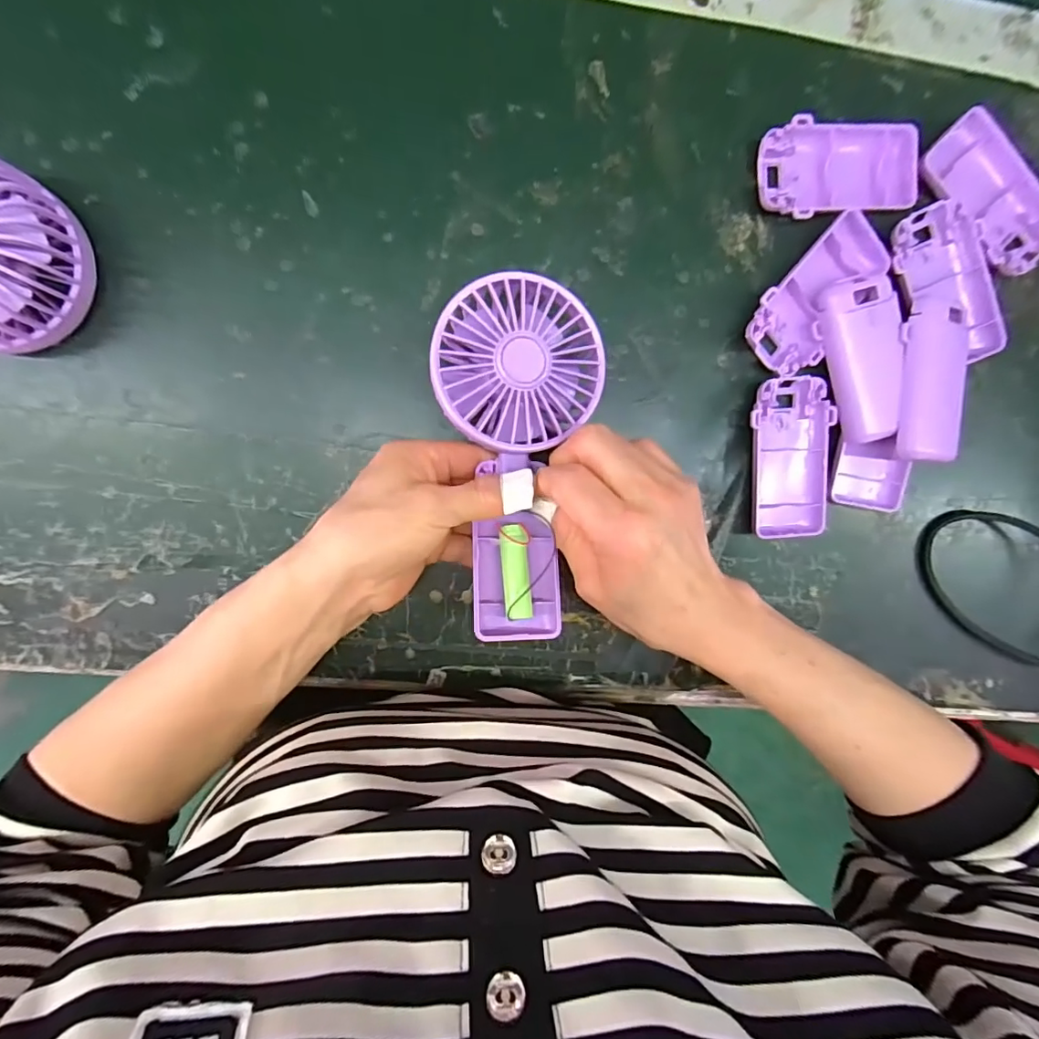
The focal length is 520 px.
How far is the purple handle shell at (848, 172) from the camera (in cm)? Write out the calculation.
Edge pixels: (756, 166), (918, 166)
True span ≈ 9.2 cm
Apparent span = 918 - 756 = 162 px
Distance = focal length × true span / apparent span = 520 × 9.2 / 162 = 29.5 cm
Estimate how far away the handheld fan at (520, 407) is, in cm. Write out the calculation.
Edge pixels: (516, 272), (516, 641)
True span ≈ 18.7 cm
Apparent span = 641 - 272 = 369 px
Distance = focal length × true span / apparent span = 520 × 18.7 / 369 = 26.4 cm
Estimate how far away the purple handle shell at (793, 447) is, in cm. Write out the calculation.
Edge pixels: (792, 378), (795, 538)
True span ≈ 9.7 cm
Apparent span = √((795 - 792)² + (538 - 378)²) = 160 px
Distance = focal length × true span / apparent span = 520 × 9.7 / 160 = 31.5 cm
